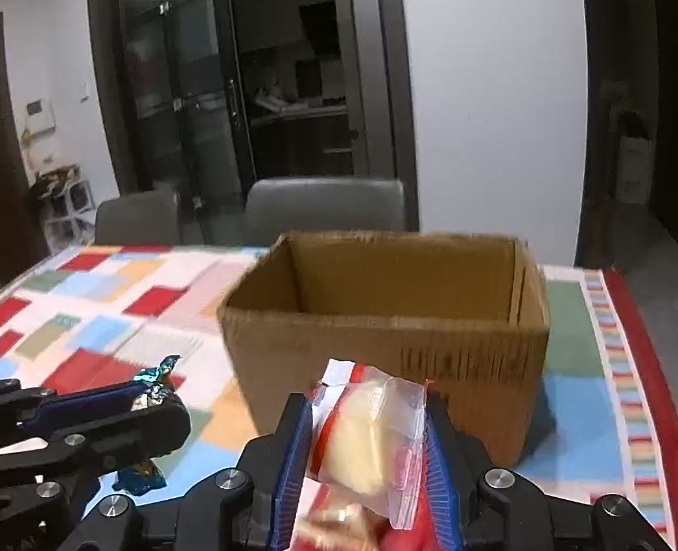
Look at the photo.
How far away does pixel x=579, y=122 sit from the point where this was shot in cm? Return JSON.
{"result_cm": 106.3}
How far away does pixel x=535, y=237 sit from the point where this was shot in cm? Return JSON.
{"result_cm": 131.4}
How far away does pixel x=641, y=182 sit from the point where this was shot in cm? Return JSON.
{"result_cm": 258.2}
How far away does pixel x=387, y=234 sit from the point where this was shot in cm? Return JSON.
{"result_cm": 37.3}
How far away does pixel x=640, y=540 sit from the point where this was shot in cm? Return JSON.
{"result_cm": 4.5}
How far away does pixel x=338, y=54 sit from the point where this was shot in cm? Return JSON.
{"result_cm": 340.6}
